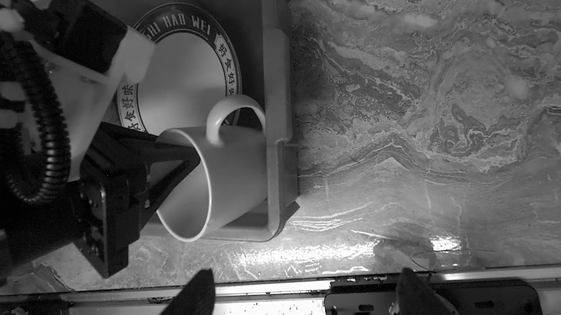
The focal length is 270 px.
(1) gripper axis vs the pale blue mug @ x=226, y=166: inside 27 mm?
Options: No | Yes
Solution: No
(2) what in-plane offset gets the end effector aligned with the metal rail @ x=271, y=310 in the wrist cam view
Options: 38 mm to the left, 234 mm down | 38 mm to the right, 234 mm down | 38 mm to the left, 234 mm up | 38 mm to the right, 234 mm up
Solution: 38 mm to the left, 234 mm down
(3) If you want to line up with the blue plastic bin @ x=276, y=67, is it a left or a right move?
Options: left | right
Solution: left
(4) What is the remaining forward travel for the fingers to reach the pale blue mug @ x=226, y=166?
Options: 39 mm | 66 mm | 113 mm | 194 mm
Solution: 113 mm
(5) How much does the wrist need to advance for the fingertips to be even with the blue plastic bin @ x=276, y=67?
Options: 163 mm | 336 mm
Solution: 163 mm
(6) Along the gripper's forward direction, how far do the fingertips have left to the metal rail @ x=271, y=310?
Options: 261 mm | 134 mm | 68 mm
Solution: 134 mm
